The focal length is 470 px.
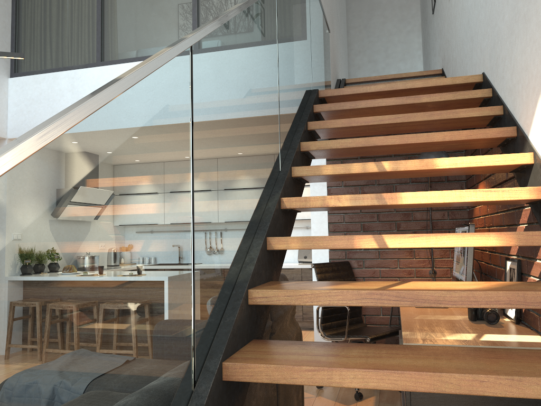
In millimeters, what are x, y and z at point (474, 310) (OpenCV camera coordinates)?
(1081, 570, 2486)

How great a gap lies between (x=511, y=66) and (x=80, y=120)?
231cm

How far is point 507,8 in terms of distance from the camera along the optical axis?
8.00 feet

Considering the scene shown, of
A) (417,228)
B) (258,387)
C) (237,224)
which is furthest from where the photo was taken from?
(417,228)

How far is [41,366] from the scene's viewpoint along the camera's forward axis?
709mm

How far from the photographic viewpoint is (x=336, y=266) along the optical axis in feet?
13.4

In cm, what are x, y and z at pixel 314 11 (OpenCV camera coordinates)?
(34, -148, 362)

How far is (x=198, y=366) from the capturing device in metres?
1.27

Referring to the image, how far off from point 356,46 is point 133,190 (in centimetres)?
824

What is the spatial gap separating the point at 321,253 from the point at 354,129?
5.66ft

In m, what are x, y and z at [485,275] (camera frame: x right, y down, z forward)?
(1.55, 0.52, 3.37)

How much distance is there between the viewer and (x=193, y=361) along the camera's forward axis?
48.5 inches

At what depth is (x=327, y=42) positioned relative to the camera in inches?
173

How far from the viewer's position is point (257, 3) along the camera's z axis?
6.58ft

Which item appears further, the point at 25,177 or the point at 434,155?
the point at 434,155

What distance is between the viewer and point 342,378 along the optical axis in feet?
4.03

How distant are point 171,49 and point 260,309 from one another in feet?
3.15

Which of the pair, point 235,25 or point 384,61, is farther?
point 384,61

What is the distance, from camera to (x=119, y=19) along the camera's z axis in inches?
201

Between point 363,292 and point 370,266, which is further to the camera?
point 370,266

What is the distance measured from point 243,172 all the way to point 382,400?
2511 mm

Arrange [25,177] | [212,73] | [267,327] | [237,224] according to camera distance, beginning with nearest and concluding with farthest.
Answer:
[25,177]
[212,73]
[237,224]
[267,327]

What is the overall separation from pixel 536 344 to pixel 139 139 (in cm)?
183
